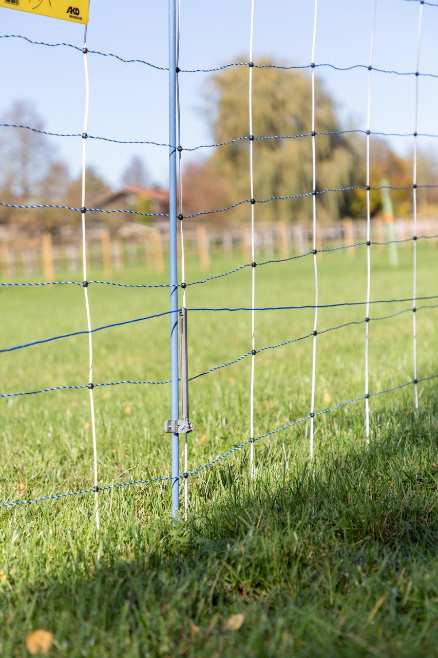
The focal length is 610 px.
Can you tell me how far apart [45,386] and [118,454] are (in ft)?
8.45

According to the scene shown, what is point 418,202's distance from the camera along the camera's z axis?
221ft

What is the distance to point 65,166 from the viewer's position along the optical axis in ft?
151

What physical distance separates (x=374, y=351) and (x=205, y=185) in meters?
46.3

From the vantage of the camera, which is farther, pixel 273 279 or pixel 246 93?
pixel 246 93

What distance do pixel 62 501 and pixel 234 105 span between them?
121 ft

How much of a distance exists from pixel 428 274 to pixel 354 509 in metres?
13.4

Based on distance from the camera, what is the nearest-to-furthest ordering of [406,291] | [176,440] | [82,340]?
1. [176,440]
2. [82,340]
3. [406,291]

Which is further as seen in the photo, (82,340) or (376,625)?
(82,340)

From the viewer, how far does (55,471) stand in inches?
124

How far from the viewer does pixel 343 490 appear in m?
2.48

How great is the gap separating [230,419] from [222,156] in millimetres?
35613

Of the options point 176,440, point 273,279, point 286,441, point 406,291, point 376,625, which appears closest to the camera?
point 376,625

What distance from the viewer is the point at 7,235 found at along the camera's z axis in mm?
40781

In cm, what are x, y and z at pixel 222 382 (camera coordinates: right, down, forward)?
(3, 44, 498)

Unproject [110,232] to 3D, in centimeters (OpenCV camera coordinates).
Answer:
(-852, -761, 4797)

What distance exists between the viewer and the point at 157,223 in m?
49.3

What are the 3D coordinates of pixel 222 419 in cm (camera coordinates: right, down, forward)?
(2, 56, 378)

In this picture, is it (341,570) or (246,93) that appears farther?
(246,93)

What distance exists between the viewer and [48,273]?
2542 centimetres

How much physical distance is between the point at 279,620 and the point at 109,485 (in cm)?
138

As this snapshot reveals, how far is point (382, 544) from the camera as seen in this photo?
7.07 ft

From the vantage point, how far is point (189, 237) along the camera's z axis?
41062 millimetres
